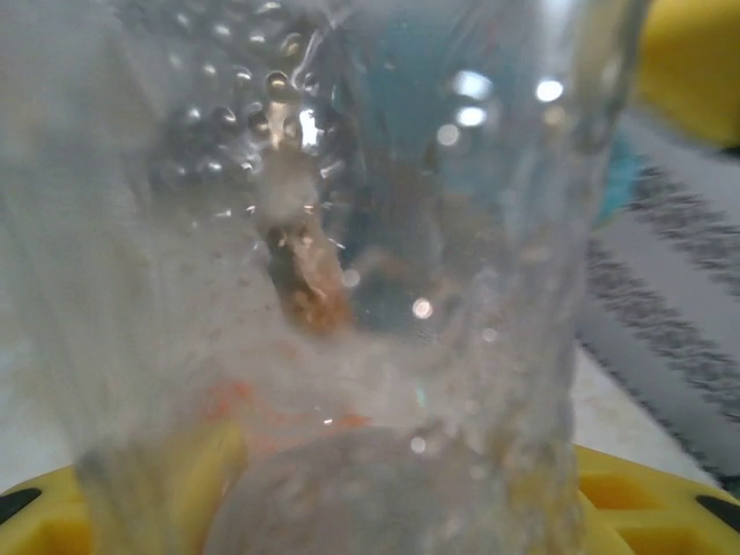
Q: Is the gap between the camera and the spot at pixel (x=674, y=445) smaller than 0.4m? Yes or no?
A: no
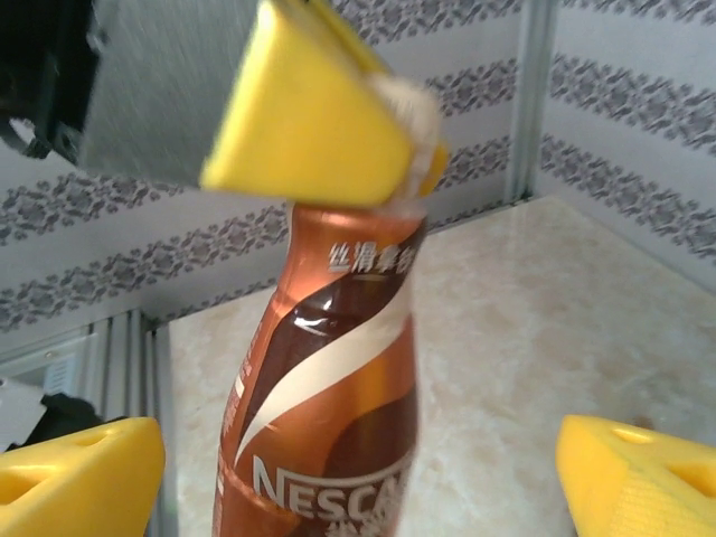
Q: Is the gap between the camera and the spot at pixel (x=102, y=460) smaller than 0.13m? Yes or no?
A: yes
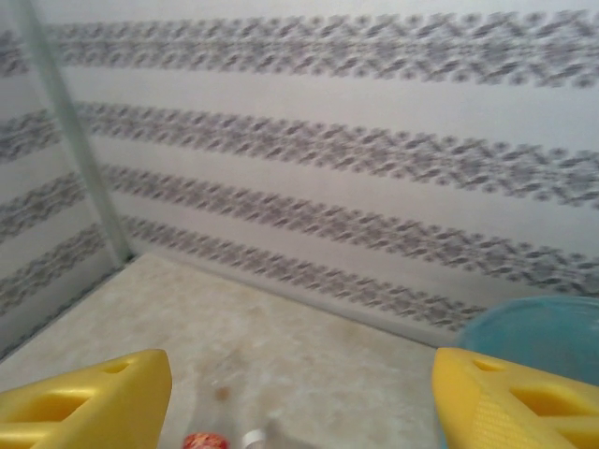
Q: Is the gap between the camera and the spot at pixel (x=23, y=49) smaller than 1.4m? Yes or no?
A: yes
